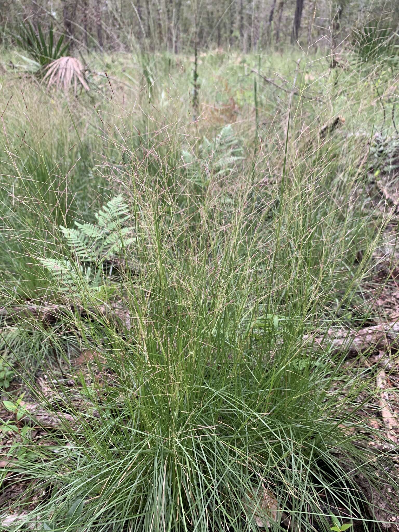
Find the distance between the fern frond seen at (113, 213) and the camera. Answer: Around 184.9 cm
